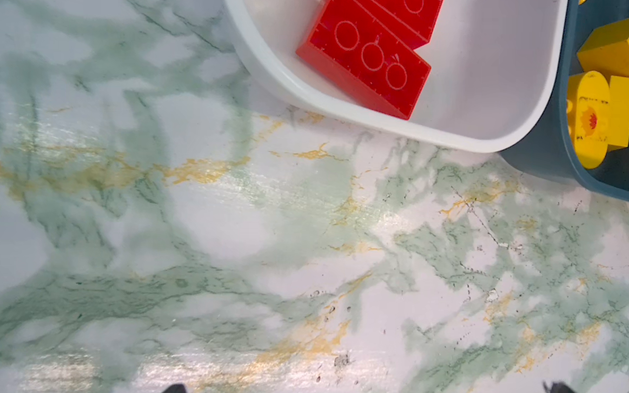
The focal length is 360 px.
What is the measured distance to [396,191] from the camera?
0.720ft

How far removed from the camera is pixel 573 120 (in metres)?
0.23

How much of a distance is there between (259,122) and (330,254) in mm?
78

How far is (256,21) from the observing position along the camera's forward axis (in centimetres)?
18.3

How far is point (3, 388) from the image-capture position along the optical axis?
0.17 m

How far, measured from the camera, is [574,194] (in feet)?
0.91

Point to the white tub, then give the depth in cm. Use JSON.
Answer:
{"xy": [233, 6], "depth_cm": 11.9}

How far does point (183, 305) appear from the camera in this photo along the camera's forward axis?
185 millimetres

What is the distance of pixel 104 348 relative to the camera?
0.577 feet

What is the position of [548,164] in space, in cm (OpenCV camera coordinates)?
(14.0, -1.8, 19.8)

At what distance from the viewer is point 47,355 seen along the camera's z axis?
17.0 cm

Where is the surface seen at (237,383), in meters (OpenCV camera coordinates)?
(-0.037, 0.090, 0.196)

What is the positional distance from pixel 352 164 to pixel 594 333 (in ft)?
0.92

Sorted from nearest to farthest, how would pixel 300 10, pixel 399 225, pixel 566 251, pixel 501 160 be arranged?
pixel 300 10 → pixel 399 225 → pixel 501 160 → pixel 566 251

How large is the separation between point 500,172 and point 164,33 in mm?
221

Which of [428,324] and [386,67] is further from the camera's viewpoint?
[428,324]

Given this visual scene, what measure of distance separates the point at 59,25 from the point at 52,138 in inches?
1.67

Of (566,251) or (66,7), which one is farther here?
(566,251)
